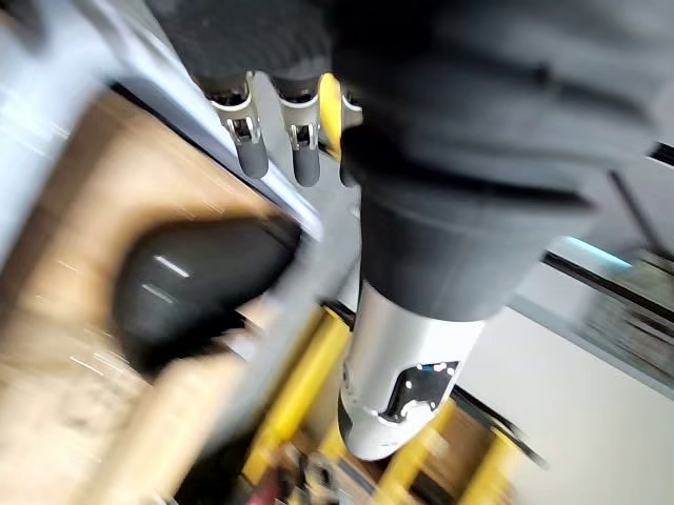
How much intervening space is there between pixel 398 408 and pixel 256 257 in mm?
316

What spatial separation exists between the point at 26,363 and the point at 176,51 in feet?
0.879

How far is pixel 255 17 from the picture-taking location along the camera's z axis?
0.230 feet

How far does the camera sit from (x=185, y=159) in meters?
0.247

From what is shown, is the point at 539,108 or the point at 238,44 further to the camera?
the point at 238,44

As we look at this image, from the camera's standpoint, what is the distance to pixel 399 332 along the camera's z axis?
8.0 centimetres

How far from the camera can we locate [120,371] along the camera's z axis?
0.310m

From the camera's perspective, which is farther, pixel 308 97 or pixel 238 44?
pixel 308 97

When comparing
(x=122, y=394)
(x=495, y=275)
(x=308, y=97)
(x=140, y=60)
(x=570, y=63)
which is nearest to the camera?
(x=570, y=63)

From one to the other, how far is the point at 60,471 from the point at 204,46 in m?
0.423

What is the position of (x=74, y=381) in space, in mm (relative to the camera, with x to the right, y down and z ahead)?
(-231, 103, 272)

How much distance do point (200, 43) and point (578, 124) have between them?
0.282 ft

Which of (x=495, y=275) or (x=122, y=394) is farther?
(x=122, y=394)

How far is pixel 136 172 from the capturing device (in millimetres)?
222

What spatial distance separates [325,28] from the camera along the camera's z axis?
0.067 metres

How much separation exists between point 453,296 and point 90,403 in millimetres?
373

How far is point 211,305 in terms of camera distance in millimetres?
354

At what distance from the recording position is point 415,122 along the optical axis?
0.179 feet

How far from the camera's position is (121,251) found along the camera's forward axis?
0.243 metres

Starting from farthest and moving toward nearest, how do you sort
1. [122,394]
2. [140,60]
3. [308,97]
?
[122,394] → [140,60] → [308,97]

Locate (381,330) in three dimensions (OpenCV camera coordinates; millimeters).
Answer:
(10, 18, 84)

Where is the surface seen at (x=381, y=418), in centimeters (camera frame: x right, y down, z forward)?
(1.2, 5.1, 10.3)
